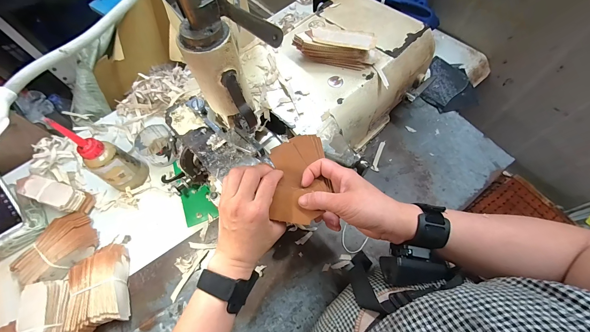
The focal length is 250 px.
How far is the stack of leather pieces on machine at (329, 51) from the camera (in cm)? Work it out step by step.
Edges: (292, 42), (375, 53)
True span ≈ 13.7 cm
Span in the image = √((375 - 292)² + (53 - 42)²) = 84 px
Depth = focal length · true span / span in the image = 250 · 13.7 / 84 = 40.8 cm
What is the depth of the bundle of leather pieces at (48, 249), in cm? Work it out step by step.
Edges: (10, 270), (91, 221)
True span ≈ 15.9 cm
Span in the image = √((91 - 10)² + (270 - 221)²) = 95 px
Depth = focal length · true span / span in the image = 250 · 15.9 / 95 = 41.8 cm
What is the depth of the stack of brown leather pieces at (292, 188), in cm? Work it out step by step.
Edges: (303, 135), (303, 225)
True span ≈ 12.0 cm
Span in the image = 225 - 135 = 90 px
Depth = focal length · true span / span in the image = 250 · 12.0 / 90 = 33.3 cm
